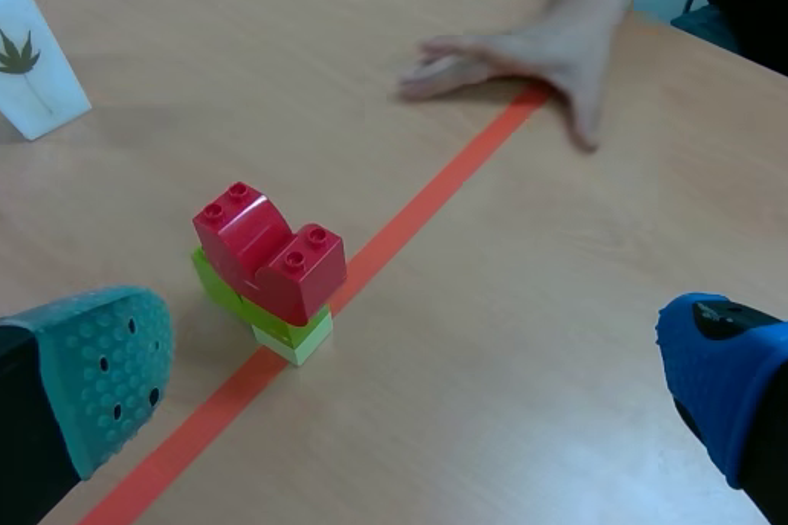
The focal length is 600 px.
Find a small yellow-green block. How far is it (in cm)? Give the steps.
Location: (220, 292)
Opposite edges: (192, 256), (241, 317)
Span in pixels = sqrt((241 - 192)^2 + (317 - 256)^2) = 78 px
Physical span ≈ 4.3 cm
Depth = focal length * physical span / span in pixels = 600 * 4.3 / 78 = 33.1 cm
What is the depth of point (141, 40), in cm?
49.6
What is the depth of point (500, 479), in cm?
32.8
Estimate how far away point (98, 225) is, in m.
0.390
